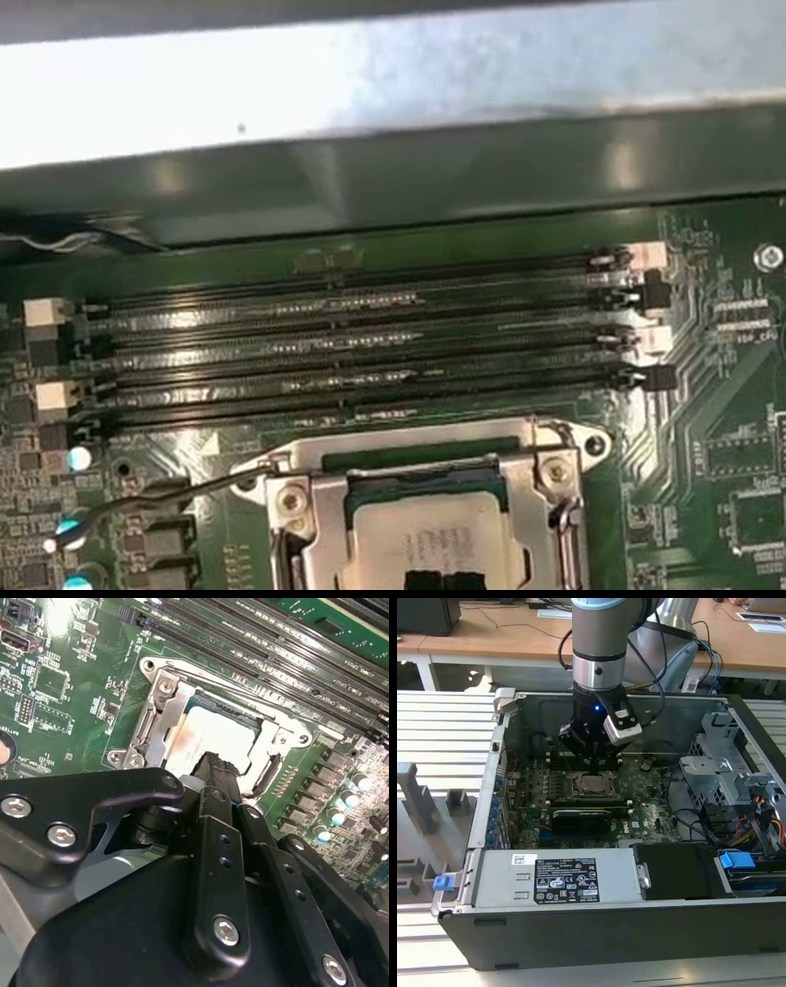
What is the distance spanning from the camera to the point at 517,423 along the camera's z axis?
0.622ft

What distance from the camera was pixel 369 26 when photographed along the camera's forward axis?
0.134ft

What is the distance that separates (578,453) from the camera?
0.618 ft

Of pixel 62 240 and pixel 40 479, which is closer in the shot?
pixel 62 240

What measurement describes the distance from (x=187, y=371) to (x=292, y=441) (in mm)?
33

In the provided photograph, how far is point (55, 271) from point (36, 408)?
0.037m

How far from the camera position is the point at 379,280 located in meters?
0.189

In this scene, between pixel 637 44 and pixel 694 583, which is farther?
pixel 694 583

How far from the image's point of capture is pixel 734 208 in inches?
7.64

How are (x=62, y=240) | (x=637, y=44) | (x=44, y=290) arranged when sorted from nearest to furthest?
1. (x=637, y=44)
2. (x=62, y=240)
3. (x=44, y=290)

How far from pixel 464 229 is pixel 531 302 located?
0.026 meters

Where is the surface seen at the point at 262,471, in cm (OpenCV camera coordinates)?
(-3.3, 4.5, 18.1)

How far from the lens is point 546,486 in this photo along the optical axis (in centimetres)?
18.5

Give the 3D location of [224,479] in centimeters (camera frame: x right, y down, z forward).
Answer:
(-4.0, 4.4, 16.9)

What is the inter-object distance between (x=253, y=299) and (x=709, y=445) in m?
0.130

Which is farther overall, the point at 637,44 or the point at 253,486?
the point at 253,486

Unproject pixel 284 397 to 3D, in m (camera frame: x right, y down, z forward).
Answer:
(-0.029, 0.027, 0.187)

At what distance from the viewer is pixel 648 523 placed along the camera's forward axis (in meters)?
0.193

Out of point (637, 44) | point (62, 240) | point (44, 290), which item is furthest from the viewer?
point (44, 290)

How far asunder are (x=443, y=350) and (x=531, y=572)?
0.205 ft

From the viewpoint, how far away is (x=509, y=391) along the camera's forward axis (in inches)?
7.47

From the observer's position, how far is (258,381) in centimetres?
18.7

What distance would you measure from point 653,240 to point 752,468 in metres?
0.069
